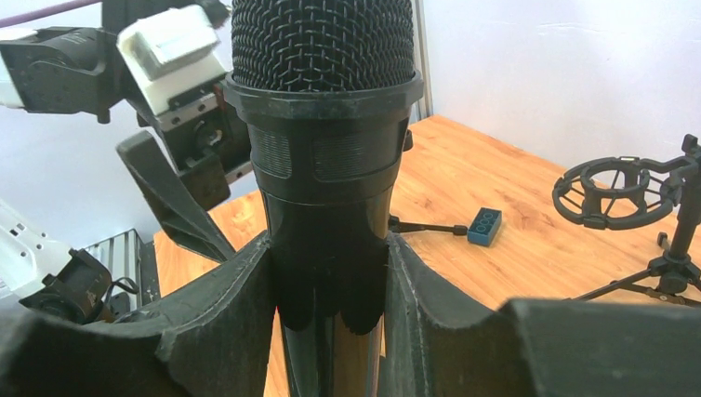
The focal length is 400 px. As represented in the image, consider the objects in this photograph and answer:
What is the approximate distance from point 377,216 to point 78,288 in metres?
0.511

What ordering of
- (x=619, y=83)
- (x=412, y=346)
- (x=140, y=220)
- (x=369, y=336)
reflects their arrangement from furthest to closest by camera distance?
(x=140, y=220) > (x=619, y=83) > (x=369, y=336) > (x=412, y=346)

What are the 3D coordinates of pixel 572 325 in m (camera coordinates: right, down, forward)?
(0.018, 0.011, 0.034)

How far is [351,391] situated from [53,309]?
19.05 inches

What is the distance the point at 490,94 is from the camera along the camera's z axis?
2.628 ft

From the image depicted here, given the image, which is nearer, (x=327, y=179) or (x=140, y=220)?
(x=327, y=179)

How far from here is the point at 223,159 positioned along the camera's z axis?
1.035 ft

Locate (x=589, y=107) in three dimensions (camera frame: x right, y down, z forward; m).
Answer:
(0.371, -0.142, 0.620)

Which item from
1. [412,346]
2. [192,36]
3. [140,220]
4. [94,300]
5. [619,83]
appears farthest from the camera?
[140,220]

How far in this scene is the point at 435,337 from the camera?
5.3cm

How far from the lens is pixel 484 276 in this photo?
0.545 metres

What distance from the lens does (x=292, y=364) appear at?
0.137 metres

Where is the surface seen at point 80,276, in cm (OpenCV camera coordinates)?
(-33.7, 9.7, 48.8)

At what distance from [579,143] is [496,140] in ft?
0.619

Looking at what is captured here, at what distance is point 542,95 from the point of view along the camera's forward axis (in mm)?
689

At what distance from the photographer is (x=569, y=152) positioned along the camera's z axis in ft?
2.259

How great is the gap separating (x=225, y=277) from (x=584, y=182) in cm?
37.0

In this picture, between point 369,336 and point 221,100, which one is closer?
point 369,336

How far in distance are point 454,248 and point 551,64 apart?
343 mm

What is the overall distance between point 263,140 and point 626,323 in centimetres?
8.2

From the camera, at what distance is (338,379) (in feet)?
0.436

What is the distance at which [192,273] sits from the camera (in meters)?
0.671
